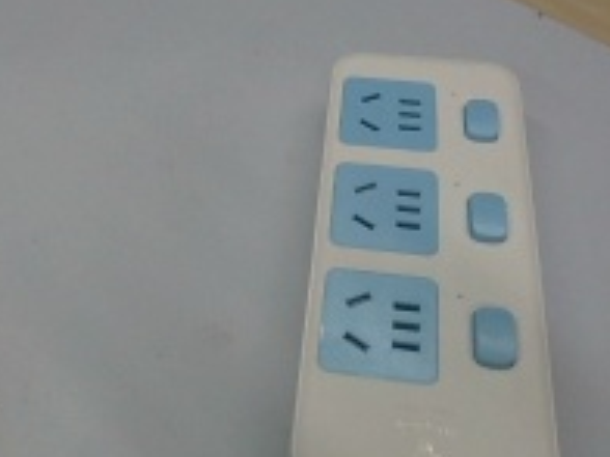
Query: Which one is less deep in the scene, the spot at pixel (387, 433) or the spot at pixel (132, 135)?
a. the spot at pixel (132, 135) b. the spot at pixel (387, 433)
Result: b
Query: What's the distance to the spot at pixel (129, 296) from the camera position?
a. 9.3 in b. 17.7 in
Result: a
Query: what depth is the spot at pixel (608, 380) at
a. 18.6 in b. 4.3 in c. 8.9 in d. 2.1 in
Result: c
